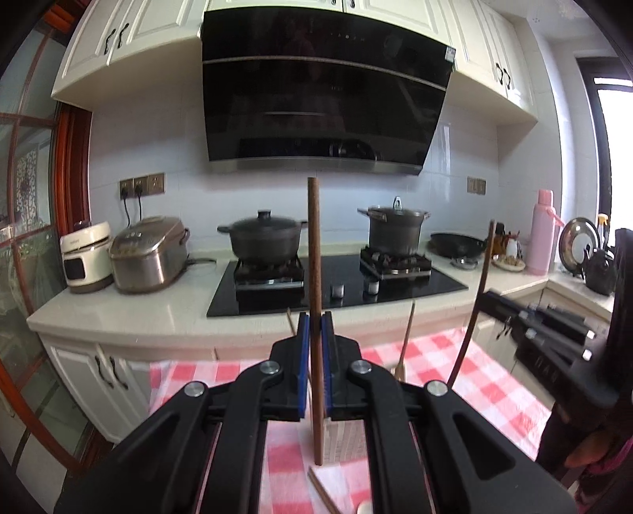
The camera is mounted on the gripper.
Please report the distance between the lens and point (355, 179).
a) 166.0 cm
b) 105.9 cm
b
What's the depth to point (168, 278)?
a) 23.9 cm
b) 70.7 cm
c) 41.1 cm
b
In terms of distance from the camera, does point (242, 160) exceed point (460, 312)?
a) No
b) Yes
b
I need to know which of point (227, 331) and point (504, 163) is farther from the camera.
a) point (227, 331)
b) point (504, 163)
b
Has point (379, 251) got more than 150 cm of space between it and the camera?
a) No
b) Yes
a
